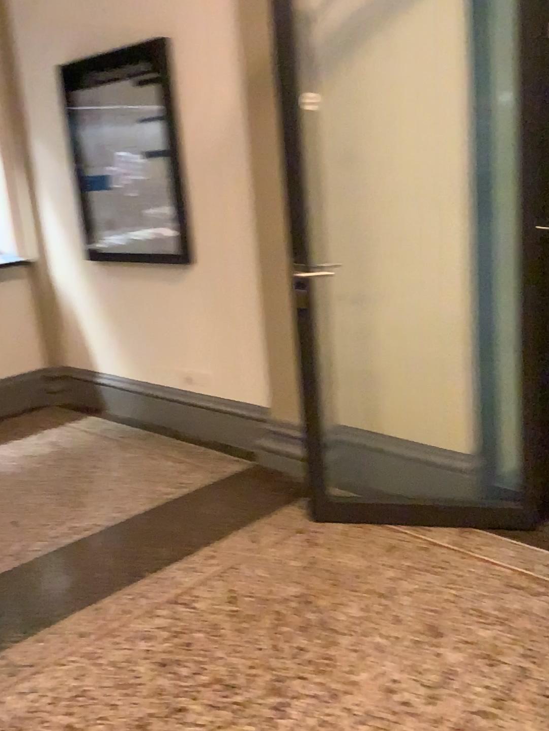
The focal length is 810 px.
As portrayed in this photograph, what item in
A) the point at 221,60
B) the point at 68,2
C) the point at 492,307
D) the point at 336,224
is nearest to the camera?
the point at 492,307

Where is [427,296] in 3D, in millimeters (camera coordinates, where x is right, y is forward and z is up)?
(618, 3294, 278)

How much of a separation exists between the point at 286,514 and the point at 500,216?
58.3 inches

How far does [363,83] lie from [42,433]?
2.77 meters

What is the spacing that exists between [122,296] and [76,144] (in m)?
0.93

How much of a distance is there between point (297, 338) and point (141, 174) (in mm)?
1695

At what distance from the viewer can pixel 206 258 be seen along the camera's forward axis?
4.15 metres

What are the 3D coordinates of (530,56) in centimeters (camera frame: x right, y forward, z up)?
(88, 281, 106)

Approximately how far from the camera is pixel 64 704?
2.31 m

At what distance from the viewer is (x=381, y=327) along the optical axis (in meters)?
3.49

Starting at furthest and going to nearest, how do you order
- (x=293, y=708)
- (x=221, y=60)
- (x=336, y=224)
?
(x=221, y=60), (x=336, y=224), (x=293, y=708)

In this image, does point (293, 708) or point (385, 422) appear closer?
point (293, 708)

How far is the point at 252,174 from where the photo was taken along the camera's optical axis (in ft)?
11.9

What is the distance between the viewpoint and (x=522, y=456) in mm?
3133

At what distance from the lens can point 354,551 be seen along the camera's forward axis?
306 cm

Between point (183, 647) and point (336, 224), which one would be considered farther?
point (336, 224)

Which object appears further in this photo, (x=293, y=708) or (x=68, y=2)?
(x=68, y=2)

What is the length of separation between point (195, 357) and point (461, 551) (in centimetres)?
193

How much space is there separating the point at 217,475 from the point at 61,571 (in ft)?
3.35

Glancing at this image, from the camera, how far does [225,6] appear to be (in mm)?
3634

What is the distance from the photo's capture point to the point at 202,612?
272 cm

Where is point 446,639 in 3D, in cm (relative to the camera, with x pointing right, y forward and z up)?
(52, 248, -83)

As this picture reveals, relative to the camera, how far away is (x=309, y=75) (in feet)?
11.3
